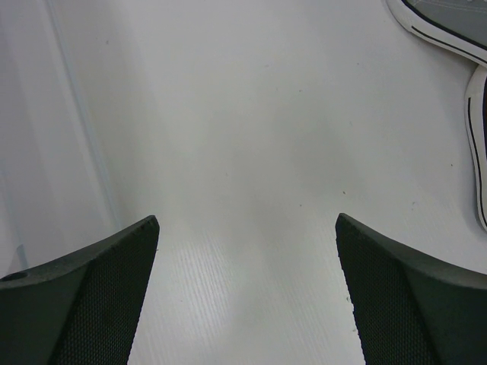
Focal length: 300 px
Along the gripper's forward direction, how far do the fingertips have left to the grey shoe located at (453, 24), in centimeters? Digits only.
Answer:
27.3
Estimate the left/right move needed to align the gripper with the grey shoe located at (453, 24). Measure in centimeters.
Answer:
right: 23.7
